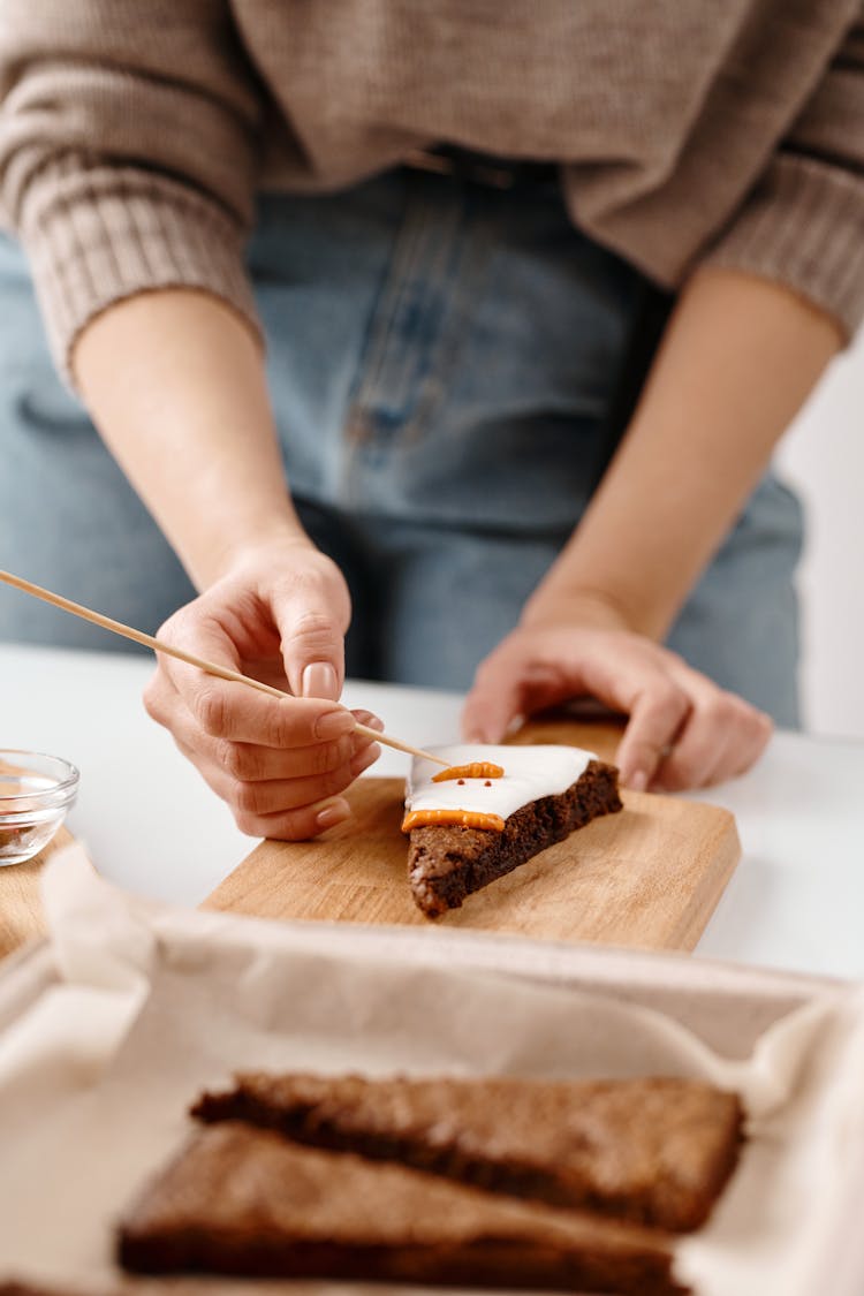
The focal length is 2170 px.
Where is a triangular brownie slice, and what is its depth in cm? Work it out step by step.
Pixel: (507, 801)
Opposite edges: (408, 858), (611, 765)
Size in the image = √((611 − 408)² + (858 − 765)²) = 223 px
Real size ≈ 8.5 cm
Distance = focal length × real size ÷ size in the image = 2170 × 8.5 ÷ 223 = 82.7 cm
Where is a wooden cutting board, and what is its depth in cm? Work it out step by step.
Pixel: (535, 900)
Opposite edges: (217, 888), (737, 861)
Size in the image = √((737 − 217)² + (888 − 861)²) = 521 px
Real size ≈ 19.3 cm
Distance = focal length × real size ÷ size in the image = 2170 × 19.3 ÷ 521 = 80.4 cm
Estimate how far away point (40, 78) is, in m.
1.027
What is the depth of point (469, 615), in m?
1.164
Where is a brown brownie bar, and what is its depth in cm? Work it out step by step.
Pixel: (518, 1132)
Opposite edges: (199, 1098), (736, 1157)
Size in the image = √((736 − 199)² + (1157 − 1098)²) = 540 px
Real size ≈ 15.1 cm
Distance = focal length × real size ÷ size in the image = 2170 × 15.1 ÷ 540 = 60.7 cm
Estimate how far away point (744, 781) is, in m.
0.967
